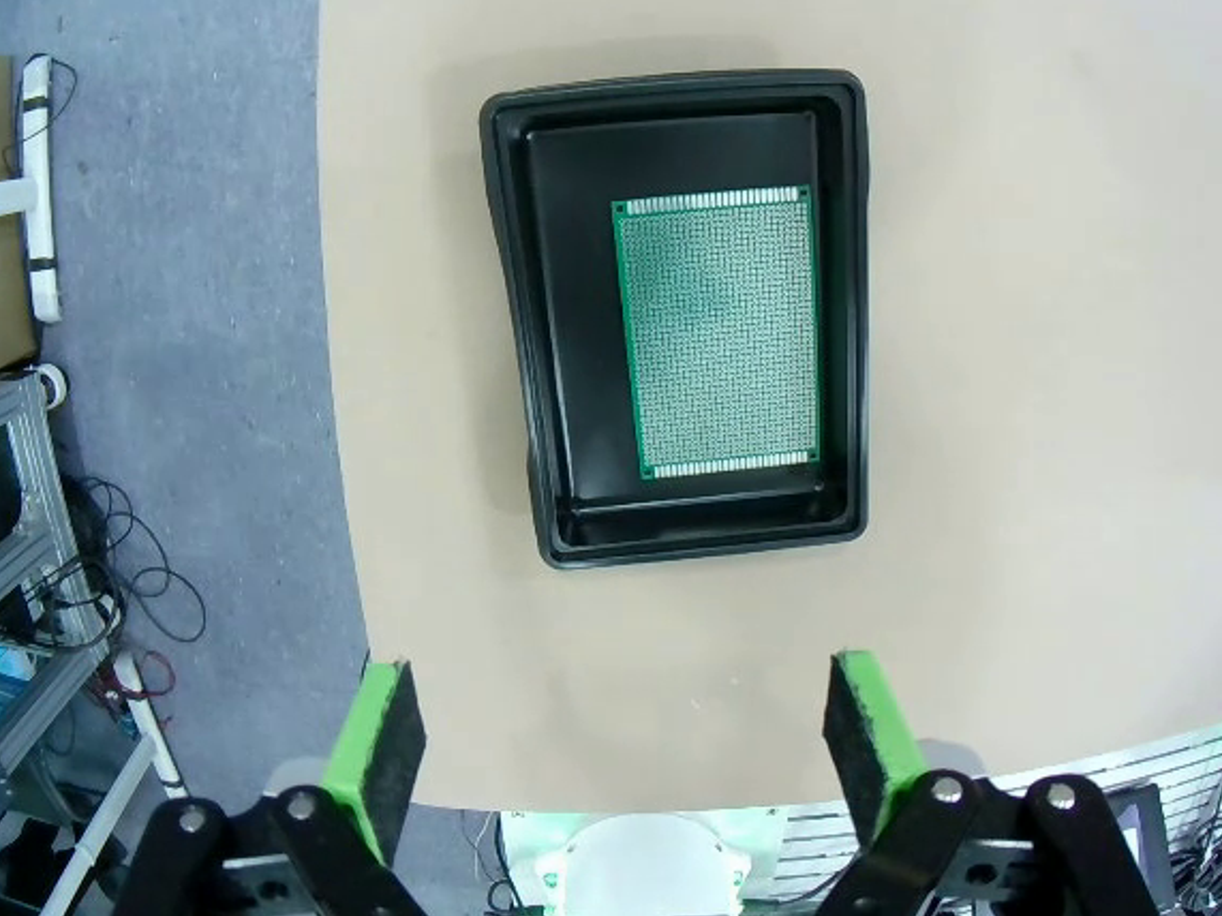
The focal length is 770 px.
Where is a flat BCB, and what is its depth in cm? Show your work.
Position in the image: (720, 339)
Opposite edges: (711, 193), (736, 468)
Apparent size = √((736 - 711)² + (468 - 193)²) = 276 px
Real size ≈ 11.8 cm
Distance from the camera = focal length · real size / apparent size = 770 · 11.8 / 276 = 32.9 cm
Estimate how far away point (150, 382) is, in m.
1.194
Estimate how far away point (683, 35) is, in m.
0.273
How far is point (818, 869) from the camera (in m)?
0.627
